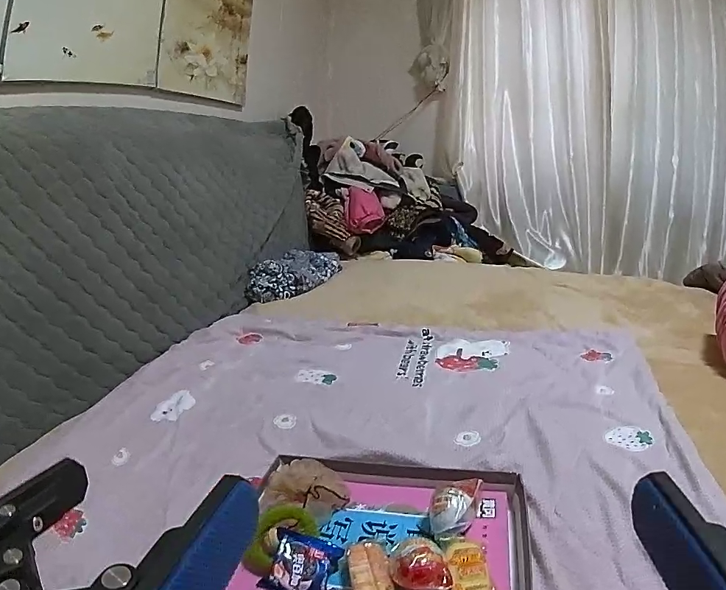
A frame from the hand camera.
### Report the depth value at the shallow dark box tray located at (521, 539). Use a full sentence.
The camera is separated from the shallow dark box tray located at (521, 539) by 39.8 centimeters.

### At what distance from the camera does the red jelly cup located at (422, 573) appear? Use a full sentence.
Along the camera's viewing axis, the red jelly cup located at (422, 573) is 33.8 centimeters out.

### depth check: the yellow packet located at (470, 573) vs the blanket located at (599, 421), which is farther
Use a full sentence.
Of the yellow packet located at (470, 573) and the blanket located at (599, 421), the one sitting further away is the blanket.

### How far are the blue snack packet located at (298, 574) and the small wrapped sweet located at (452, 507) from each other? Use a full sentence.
Between the blue snack packet located at (298, 574) and the small wrapped sweet located at (452, 507), the distance is 17.1 centimeters.

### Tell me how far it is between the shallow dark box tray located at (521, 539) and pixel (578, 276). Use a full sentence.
The direct distance between the shallow dark box tray located at (521, 539) and pixel (578, 276) works out to 130.9 centimeters.

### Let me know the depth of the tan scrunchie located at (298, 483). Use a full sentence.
In this image, the depth of the tan scrunchie located at (298, 483) is roughly 48.7 centimeters.

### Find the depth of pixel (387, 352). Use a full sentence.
The depth of pixel (387, 352) is 89.9 centimeters.

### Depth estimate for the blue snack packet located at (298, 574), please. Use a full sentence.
The distance from the camera to the blue snack packet located at (298, 574) is 36.4 centimeters.

